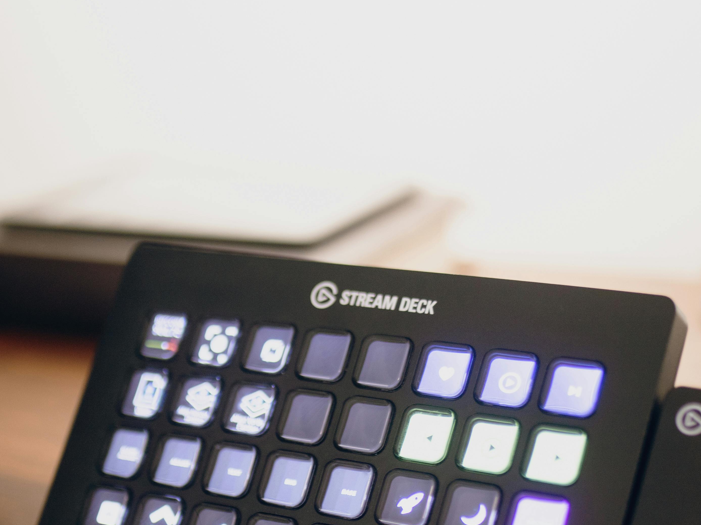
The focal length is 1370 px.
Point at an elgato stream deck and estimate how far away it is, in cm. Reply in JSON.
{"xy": [363, 453], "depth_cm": 40.9}
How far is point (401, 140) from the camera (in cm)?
78.2
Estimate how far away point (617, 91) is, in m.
0.72
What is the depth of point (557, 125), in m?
0.74
